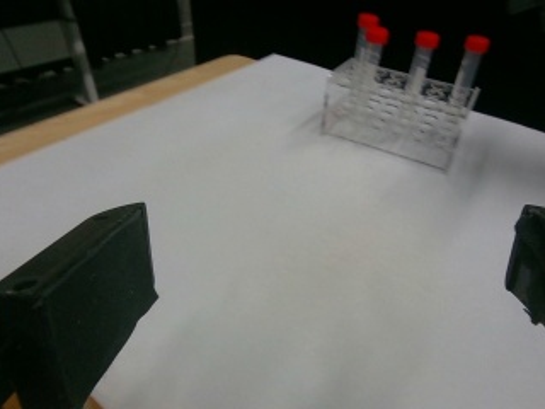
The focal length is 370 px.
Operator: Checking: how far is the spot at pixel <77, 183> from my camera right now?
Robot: ~14.1 in
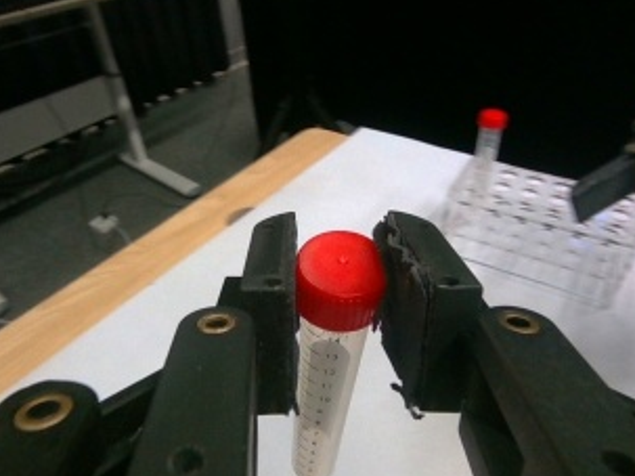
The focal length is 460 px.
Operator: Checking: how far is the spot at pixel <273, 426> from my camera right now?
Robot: ~12.9 in
